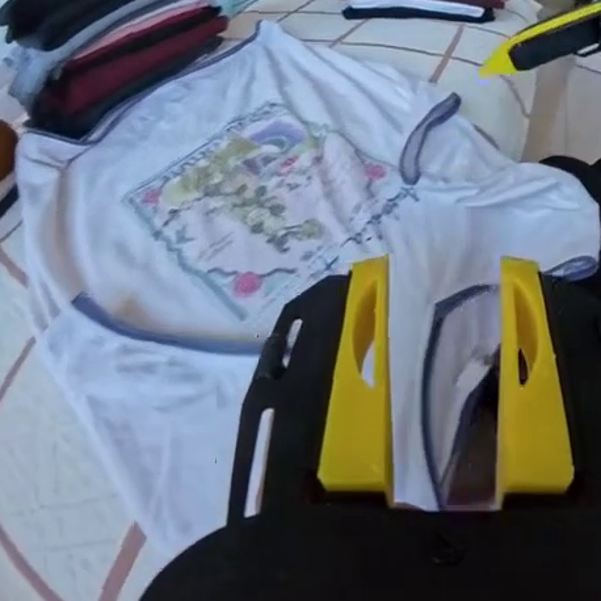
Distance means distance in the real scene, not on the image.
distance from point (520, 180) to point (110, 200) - 442 mm.
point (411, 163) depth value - 334 mm.
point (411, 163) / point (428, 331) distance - 175 mm.
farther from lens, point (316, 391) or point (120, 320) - Point (120, 320).
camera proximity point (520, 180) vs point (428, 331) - Point (428, 331).
